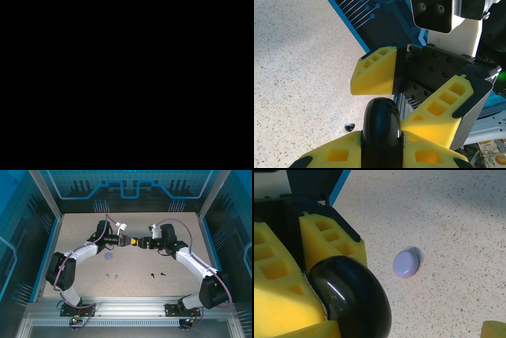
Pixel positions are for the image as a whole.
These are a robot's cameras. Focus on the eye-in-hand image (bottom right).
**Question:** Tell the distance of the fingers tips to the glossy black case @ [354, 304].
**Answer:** 27 millimeters

